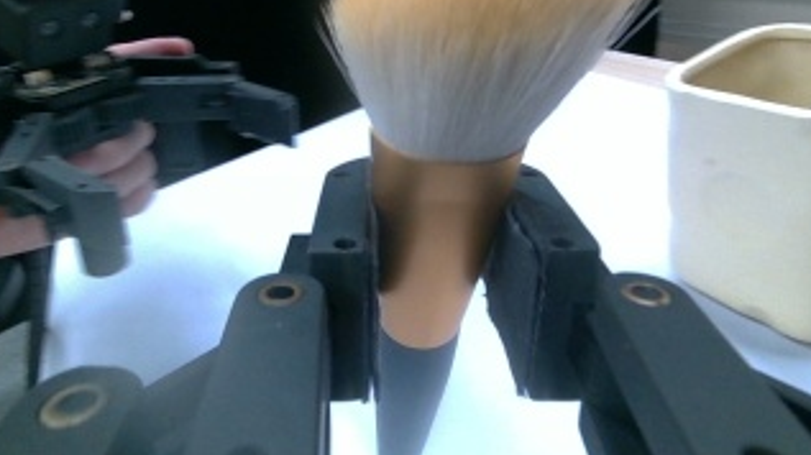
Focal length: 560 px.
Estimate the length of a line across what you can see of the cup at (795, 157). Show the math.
Physical size ~ 13.7 cm
Edge pixels: (795, 24), (795, 338)
Apparent size = 338 - 24 = 314 px
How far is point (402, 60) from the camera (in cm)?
6.7
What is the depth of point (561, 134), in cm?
44.1
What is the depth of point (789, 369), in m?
0.224
